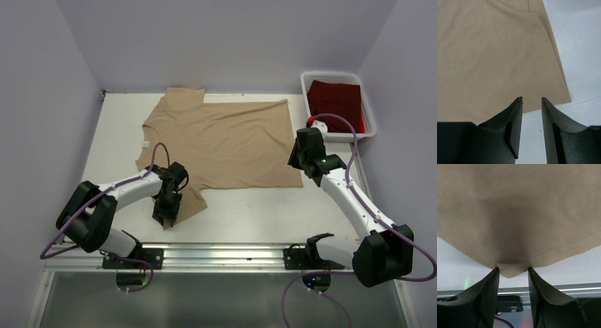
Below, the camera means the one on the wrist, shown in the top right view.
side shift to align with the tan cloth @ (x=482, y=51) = left: 0.107 m
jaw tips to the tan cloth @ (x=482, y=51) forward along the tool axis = 0.153 m
